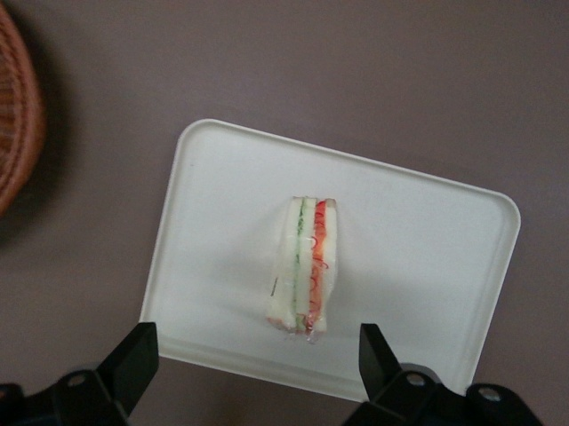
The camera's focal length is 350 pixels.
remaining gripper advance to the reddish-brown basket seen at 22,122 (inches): 7.2
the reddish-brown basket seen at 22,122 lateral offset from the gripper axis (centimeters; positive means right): -23.6
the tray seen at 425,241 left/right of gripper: right
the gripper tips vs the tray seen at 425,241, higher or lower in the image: lower
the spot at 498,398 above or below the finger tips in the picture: below
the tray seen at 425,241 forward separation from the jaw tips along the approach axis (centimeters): 21.9
